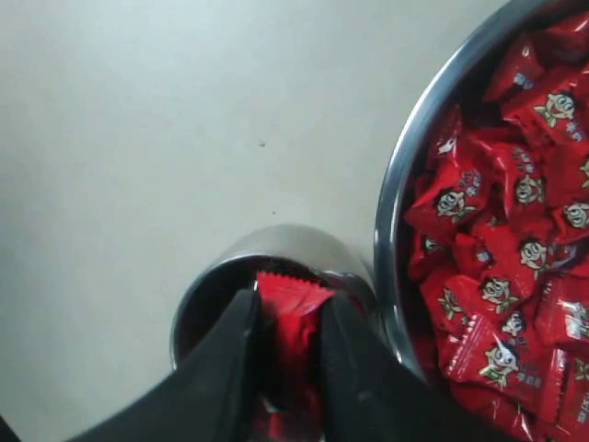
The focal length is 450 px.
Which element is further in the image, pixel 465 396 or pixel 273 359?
pixel 465 396

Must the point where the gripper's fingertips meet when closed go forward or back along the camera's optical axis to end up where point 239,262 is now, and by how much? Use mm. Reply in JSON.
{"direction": "forward", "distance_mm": 41}

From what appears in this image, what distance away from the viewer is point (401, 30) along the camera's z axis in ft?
0.70

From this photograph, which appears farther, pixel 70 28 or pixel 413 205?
pixel 70 28

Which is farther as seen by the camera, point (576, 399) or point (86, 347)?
point (86, 347)

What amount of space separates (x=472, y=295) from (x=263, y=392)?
0.401 ft

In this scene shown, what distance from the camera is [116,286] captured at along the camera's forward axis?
24.7cm

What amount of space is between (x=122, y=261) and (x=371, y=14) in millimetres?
179

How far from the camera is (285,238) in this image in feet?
0.68

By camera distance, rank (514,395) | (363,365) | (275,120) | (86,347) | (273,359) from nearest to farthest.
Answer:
1. (363,365)
2. (273,359)
3. (514,395)
4. (275,120)
5. (86,347)

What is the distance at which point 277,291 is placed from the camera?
0.11m

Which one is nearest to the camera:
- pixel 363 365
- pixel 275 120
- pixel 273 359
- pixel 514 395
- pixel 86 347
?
pixel 363 365

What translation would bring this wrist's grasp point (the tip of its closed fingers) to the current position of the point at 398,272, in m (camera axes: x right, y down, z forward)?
(0.042, -0.004, 0.062)

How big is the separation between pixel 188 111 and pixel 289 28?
66 millimetres

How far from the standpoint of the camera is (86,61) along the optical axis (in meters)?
0.24

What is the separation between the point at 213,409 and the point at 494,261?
0.15 m

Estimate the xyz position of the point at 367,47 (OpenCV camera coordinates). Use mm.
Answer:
(35, -73, 217)

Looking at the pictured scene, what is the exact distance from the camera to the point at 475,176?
185mm

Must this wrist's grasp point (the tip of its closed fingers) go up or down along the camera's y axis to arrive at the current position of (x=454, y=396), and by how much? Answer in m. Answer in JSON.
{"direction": "down", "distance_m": 0.050}

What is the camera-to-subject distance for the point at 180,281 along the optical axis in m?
0.24

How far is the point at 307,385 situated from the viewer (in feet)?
0.34

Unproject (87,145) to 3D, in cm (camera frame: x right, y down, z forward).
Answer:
(-11.1, -3.0, 24.7)

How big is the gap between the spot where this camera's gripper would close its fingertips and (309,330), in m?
0.02

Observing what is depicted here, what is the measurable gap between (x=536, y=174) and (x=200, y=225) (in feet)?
0.52

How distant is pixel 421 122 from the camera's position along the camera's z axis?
17.9 cm

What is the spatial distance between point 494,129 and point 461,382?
0.11 m

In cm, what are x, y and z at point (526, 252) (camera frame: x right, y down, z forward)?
(9.5, 2.1, 18.6)
